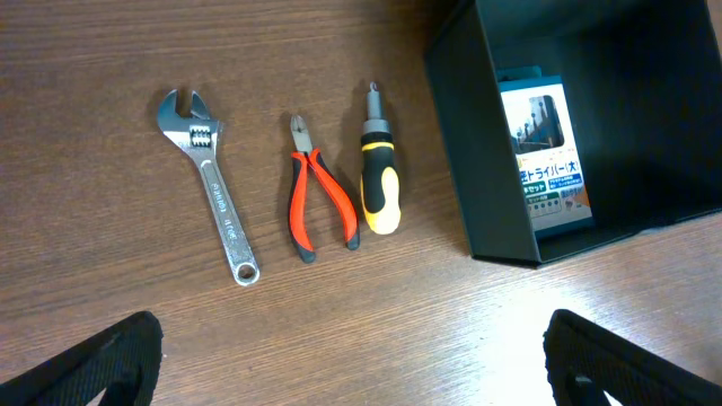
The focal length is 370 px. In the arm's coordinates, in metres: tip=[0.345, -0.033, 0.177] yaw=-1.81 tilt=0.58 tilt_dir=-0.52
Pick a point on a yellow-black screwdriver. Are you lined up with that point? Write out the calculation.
Yellow-black screwdriver: at (379, 176)
Where the gripper would land: (314, 271)
Gap right in the image ≈ 0.043 m
Gap up in the image ≈ 0.071 m
Image right, in the arm's axes = (cos(yaw), sin(yaw)) = (cos(-1.81), sin(-1.81)) = (-0.237, -0.972)
Image up, in the arm's axes = (-sin(yaw), cos(yaw)) = (0.972, -0.237)
Move = gap right × image right + gap up × image up = 0.043 × (-0.237, -0.972) + 0.071 × (0.972, -0.237) = (0.059, -0.059) m
Target = tip + move = (0.345, -0.033) + (0.059, -0.059) = (0.404, -0.092) m
Length of the move = √(0.059² + (-0.059)²) = 0.083 m
Lined up (within 0.02 m)? 0.083 ≥ 0.02, so no
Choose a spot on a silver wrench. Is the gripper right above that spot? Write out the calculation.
Silver wrench: at (194, 133)
Where the gripper would land: (314, 271)
Gap right in the image ≈ -0.089 m
Gap up in the image ≈ 0.099 m
Image right, in the arm's axes = (cos(yaw), sin(yaw)) = (cos(-1.81), sin(-1.81)) = (-0.237, -0.972)
Image up, in the arm's axes = (-sin(yaw), cos(yaw)) = (0.972, -0.237)
Move = gap right × image right + gap up × image up = -0.089 × (-0.237, -0.972) + 0.099 × (0.972, -0.237) = (0.117, 0.063) m
Target = tip + move = (0.345, -0.033) + (0.117, 0.063) = (0.462, 0.030) m
Length of the move = √(0.117² + 0.063²) = 0.133 m
Lined up (within 0.02 m)? 0.133 ≥ 0.02, so no
